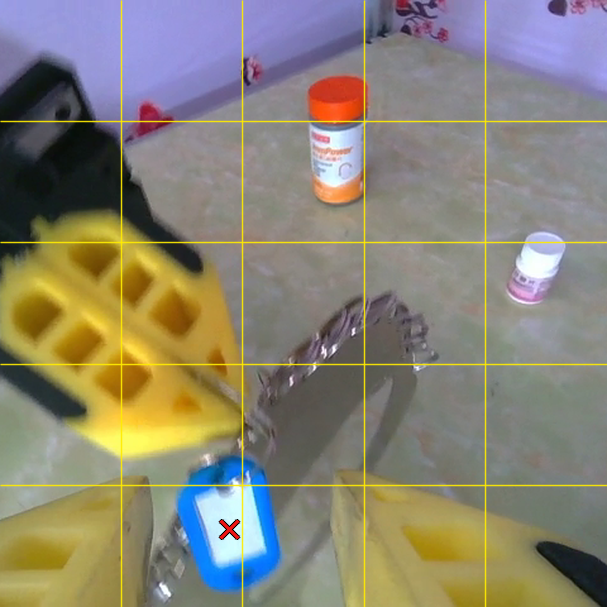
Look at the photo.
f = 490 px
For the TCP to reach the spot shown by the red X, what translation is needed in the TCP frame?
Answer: Left 0.002 metres; down 0.028 metres; forward 0.017 metres.
